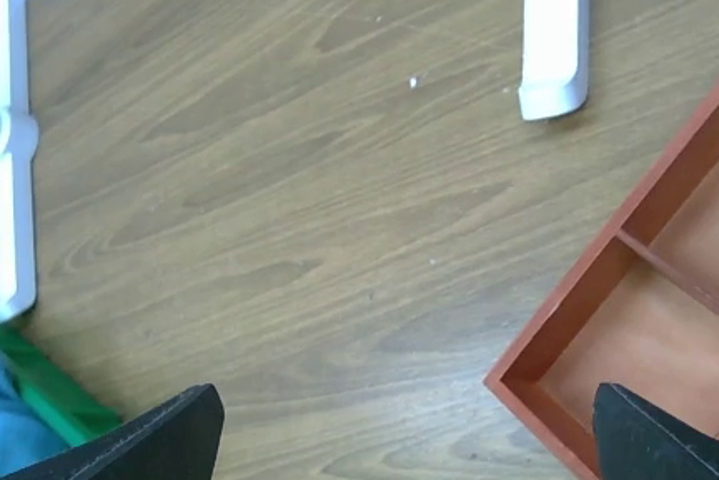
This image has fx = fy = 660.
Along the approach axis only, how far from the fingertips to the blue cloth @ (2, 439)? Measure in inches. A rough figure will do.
6
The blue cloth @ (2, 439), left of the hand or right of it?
left
